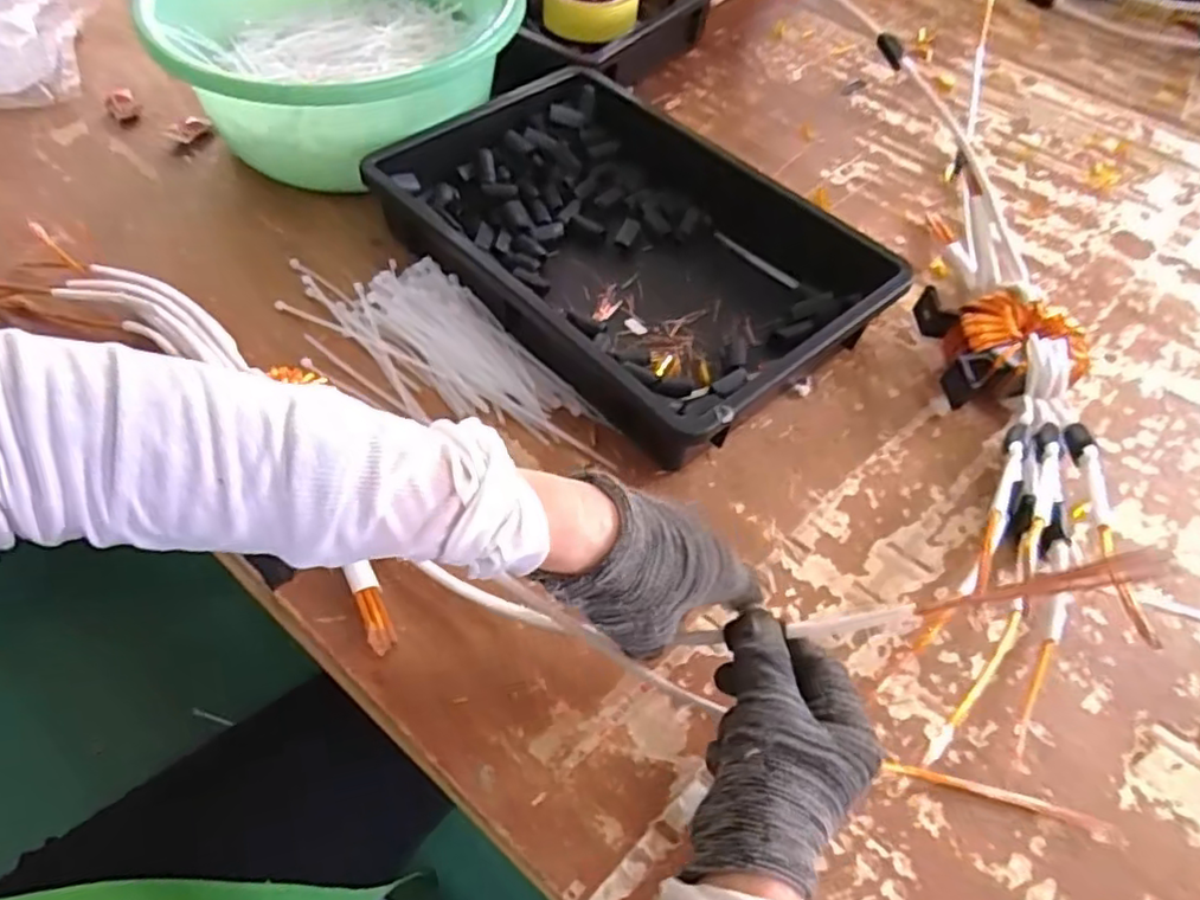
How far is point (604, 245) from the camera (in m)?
0.57
